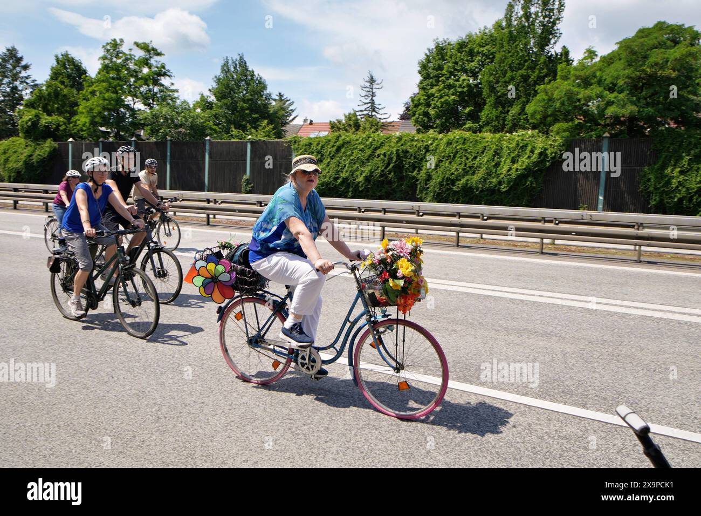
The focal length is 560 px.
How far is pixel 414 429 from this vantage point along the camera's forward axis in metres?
4.02

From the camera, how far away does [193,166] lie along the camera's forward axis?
3166 centimetres

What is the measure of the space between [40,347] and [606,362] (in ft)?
18.6

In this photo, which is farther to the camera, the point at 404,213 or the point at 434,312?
the point at 404,213

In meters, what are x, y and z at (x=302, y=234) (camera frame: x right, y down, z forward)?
(-0.36, -0.18, 4.24)

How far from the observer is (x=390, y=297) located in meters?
4.10

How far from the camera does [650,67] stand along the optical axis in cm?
2033

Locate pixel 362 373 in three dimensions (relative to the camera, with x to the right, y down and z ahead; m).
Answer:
(0.09, 0.91, 4.45)

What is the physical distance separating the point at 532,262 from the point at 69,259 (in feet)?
28.6

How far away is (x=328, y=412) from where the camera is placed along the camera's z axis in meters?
4.30

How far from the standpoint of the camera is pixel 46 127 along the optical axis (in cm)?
3762

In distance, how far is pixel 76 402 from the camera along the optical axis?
4410mm

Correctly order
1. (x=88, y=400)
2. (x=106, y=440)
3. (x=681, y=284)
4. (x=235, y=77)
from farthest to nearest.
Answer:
(x=235, y=77) > (x=681, y=284) > (x=88, y=400) > (x=106, y=440)

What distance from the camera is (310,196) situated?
4.67m

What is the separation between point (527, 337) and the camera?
6.28 metres

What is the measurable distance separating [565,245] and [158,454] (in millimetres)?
13086

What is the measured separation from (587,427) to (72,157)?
37680 mm

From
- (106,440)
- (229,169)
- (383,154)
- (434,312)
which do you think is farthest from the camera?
(229,169)

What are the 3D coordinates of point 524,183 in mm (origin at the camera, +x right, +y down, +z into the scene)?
(6697, -2876, 21672)

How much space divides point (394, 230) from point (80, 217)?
12.2 m

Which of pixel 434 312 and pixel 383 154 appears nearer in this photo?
pixel 434 312

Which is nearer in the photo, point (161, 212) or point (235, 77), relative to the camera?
point (161, 212)

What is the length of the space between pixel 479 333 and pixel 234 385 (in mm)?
2950
